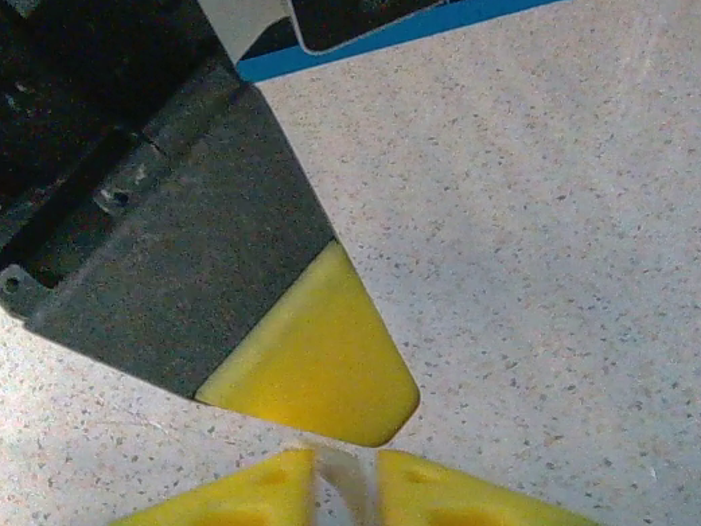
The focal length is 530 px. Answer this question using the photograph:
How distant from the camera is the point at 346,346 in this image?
90 mm

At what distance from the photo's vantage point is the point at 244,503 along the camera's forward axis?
0.07 m

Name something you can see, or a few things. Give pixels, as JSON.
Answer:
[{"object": "lace", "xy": [345, 491]}]

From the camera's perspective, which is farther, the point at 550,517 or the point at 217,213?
the point at 217,213

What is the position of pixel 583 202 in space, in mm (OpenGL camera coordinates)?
(140, 36, -320)

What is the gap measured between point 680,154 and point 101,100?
35.0 centimetres

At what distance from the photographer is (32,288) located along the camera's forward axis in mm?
94

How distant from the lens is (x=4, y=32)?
7.4cm

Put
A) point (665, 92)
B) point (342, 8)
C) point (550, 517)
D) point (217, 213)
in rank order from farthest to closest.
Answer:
point (665, 92), point (342, 8), point (217, 213), point (550, 517)

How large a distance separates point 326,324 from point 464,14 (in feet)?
1.62

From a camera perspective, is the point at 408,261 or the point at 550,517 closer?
the point at 550,517

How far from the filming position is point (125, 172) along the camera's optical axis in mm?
94

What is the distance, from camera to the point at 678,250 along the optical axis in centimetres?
28.8

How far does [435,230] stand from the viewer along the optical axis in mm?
323

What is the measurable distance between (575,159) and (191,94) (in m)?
0.30

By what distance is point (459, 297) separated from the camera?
29.0 centimetres

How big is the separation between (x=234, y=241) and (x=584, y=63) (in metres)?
0.41

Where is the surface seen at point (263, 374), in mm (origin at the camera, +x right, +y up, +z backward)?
(-14, -18, -86)
